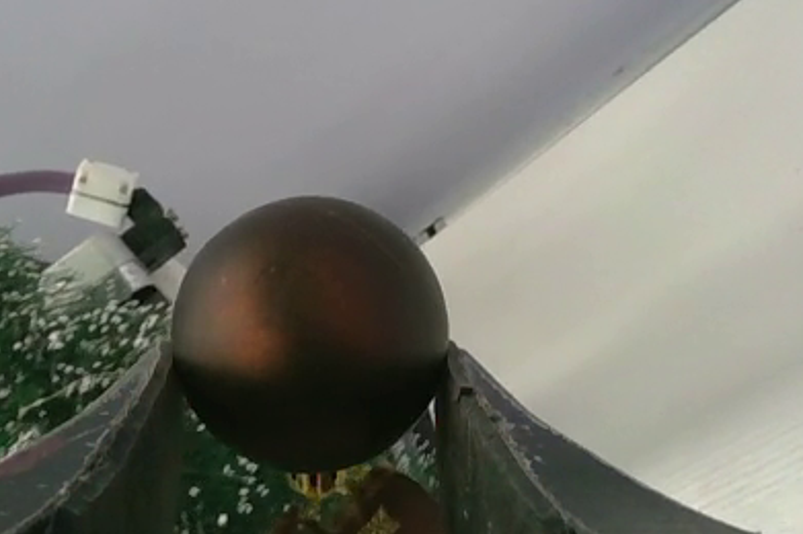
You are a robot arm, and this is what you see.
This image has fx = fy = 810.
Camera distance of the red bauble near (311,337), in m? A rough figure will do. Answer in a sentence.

The red bauble near (311,337) is at a depth of 0.12 meters.

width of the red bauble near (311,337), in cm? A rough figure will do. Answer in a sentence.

The real width of the red bauble near (311,337) is roughly 4 centimeters.

